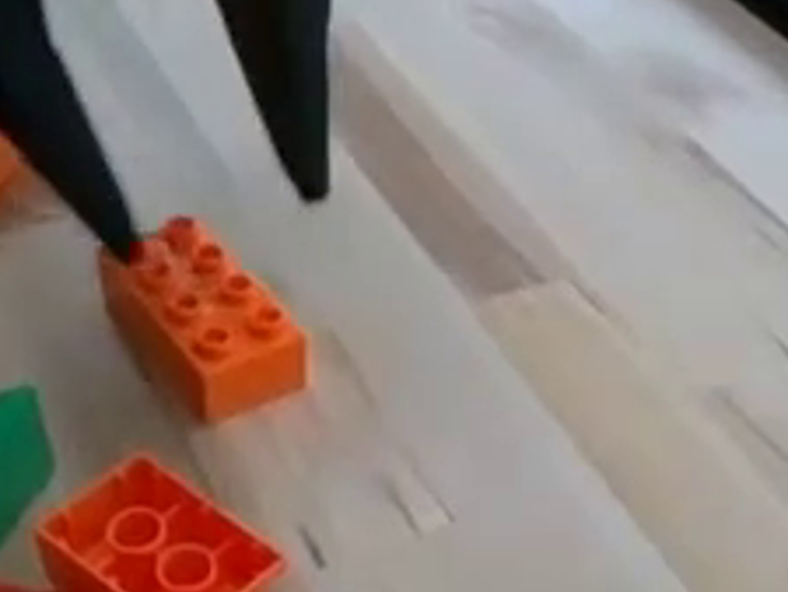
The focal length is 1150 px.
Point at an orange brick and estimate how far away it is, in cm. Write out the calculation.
Pixel: (204, 306)
Endpoints: (138, 362), (262, 284)
Apparent span = sqrt((262 - 138)^2 + (362 - 284)^2) = 146 px
Actual span: about 4.3 cm
Depth = focal length * actual span / apparent span = 1150 * 4.3 / 146 = 33.9 cm
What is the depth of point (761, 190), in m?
0.42
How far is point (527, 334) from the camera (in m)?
0.35
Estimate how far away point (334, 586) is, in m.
0.28
